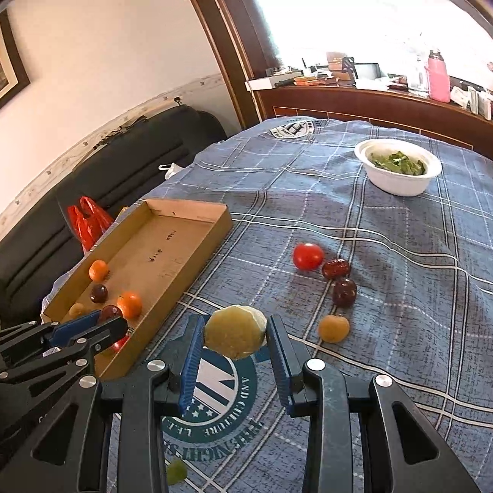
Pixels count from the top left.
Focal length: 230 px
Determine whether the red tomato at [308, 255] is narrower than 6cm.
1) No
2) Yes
2)
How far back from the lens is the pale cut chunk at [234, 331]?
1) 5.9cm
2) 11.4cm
2)
